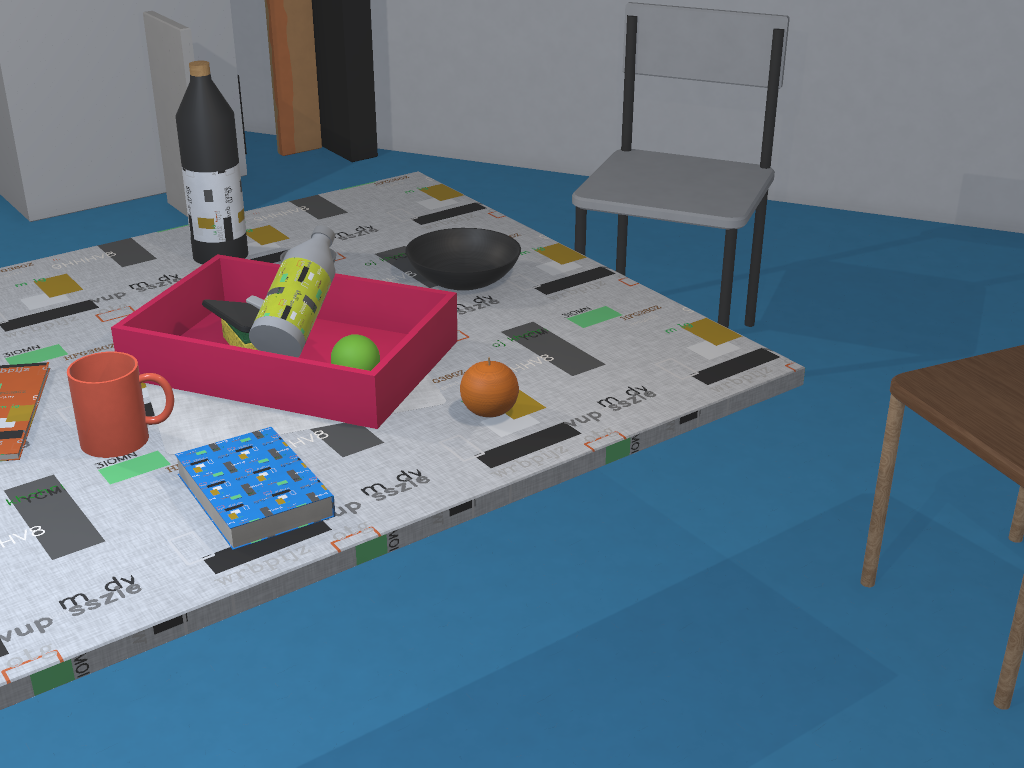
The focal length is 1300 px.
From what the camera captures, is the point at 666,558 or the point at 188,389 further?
the point at 666,558

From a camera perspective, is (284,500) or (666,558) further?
(666,558)

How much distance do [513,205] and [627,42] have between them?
3.723 feet

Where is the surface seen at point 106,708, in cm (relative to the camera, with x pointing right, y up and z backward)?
(-71.0, -56.8, -227.4)

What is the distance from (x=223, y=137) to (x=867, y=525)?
159.1 cm

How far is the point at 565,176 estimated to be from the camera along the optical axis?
185.00 inches

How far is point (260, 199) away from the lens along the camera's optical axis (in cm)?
448.5

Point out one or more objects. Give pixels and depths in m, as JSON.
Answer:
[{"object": "bowl", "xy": [463, 257], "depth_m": 2.058}, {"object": "book", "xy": [254, 487], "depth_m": 1.445}]

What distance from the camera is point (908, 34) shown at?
408.4 cm

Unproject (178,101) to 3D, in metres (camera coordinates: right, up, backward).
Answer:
(-1.054, 0.893, -4.104)

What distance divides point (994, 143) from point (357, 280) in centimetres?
296.7

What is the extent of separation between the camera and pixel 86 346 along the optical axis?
1.81m

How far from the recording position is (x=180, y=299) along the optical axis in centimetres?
181.6

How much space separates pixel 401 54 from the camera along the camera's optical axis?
4.76 m

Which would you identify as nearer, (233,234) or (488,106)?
(233,234)

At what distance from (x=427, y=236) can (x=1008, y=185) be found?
2780 millimetres

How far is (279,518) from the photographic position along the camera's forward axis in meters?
1.41

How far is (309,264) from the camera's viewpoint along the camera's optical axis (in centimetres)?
167.7
